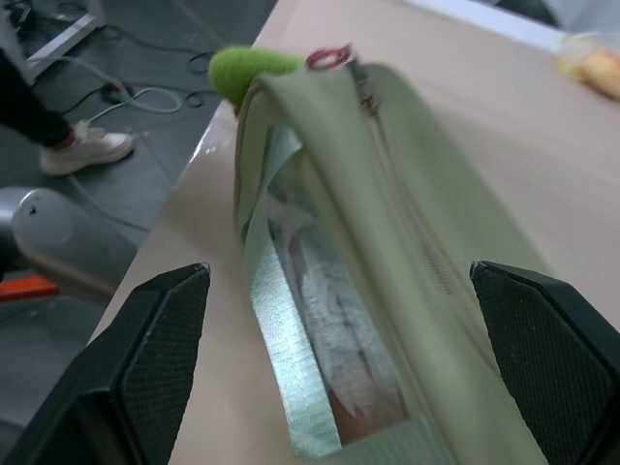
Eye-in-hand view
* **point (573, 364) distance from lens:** 0.06 metres.
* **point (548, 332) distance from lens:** 0.07 metres.
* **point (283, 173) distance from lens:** 0.17 metres.
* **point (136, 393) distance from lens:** 0.06 metres.
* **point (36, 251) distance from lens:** 0.41 metres.
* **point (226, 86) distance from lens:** 0.20 metres.
